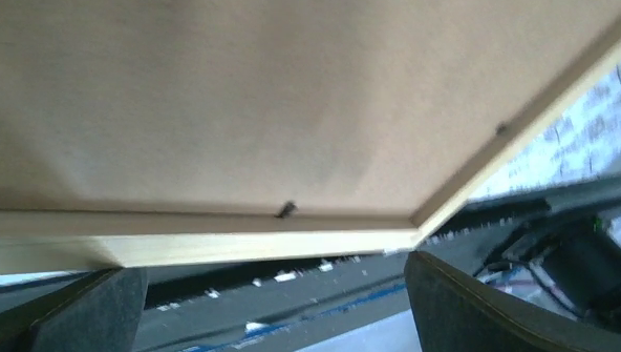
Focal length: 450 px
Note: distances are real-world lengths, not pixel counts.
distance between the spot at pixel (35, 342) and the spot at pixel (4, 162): 1.7 in.
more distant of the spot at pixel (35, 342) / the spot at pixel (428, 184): The spot at pixel (428, 184).
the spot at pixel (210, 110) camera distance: 4.6 in.
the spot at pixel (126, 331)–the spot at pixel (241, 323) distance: 4.8 in.
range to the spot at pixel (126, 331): 4.9 in.
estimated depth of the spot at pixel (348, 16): 4.5 in.
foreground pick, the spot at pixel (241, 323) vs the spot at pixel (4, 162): The spot at pixel (4, 162).
